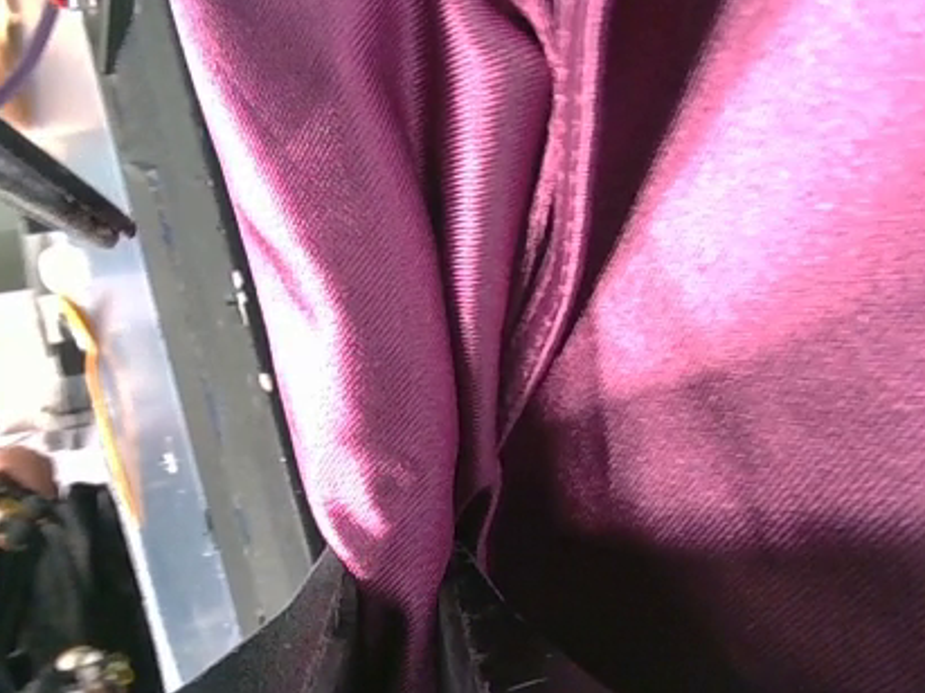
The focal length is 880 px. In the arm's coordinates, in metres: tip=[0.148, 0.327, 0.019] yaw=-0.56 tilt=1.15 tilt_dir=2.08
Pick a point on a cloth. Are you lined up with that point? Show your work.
Cloth: at (761, 244)
Where the gripper would land if lowered vertically: (463, 523)
Offset right in the picture ≈ 0.055 m
Offset up in the picture ≈ 0.059 m
Picture right, in the arm's axes = (cos(yaw), sin(yaw)) = (cos(-0.56), sin(-0.56)) = (0.847, -0.531)
Picture up, in the arm's axes = (-sin(yaw), cos(yaw)) = (0.531, 0.847)
Move = offset right · picture right + offset up · picture up = 0.055 · (0.847, -0.531) + 0.059 · (0.531, 0.847) = (0.078, 0.021) m
New position = tip + move = (0.148, 0.327) + (0.078, 0.021) = (0.226, 0.348) m
Length of the move = √(0.078² + 0.021²) = 0.081 m
Lined up (within 0.02 m)? 0.081 ≥ 0.02, so no
